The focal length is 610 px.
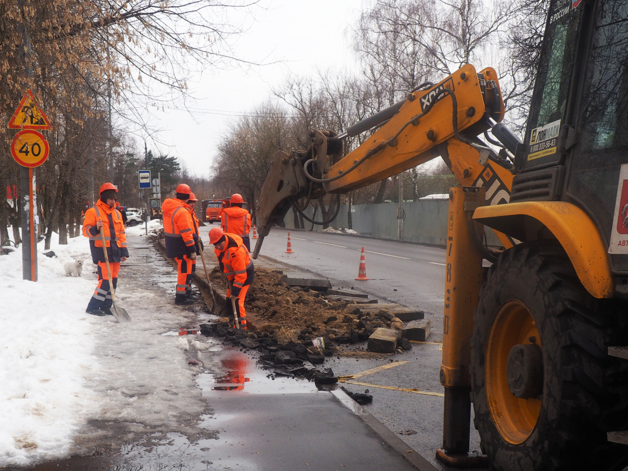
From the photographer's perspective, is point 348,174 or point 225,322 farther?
point 225,322

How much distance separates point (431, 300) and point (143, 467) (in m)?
8.20

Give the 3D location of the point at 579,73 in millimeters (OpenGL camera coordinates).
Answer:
(1349, 824, -3147)

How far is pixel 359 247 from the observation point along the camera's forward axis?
86.1 feet

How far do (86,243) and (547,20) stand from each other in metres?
24.9

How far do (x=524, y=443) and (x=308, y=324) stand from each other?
554 cm

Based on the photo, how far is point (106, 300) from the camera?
8982 mm

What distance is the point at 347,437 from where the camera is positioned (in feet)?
14.4

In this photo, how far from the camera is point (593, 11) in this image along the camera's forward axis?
3070mm

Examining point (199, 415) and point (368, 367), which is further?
point (368, 367)

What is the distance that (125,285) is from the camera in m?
12.7

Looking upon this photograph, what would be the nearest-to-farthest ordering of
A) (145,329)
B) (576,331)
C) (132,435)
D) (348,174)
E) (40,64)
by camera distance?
(576,331), (132,435), (348,174), (145,329), (40,64)

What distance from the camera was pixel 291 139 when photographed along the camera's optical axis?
51560 millimetres

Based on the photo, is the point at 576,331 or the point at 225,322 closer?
the point at 576,331

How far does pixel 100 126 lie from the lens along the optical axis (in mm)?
20197

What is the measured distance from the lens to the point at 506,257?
11.2ft

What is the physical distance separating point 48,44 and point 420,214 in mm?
23679

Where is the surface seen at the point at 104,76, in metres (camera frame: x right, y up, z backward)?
(-3.44, 2.60, -9.86)

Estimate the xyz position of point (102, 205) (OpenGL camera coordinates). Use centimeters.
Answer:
(-331, 47, -940)

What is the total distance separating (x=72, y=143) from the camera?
20.1 m

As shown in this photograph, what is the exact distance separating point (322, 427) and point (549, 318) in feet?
7.45

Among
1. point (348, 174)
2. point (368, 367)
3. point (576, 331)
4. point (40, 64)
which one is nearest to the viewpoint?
point (576, 331)

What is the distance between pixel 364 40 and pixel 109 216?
26.1 meters
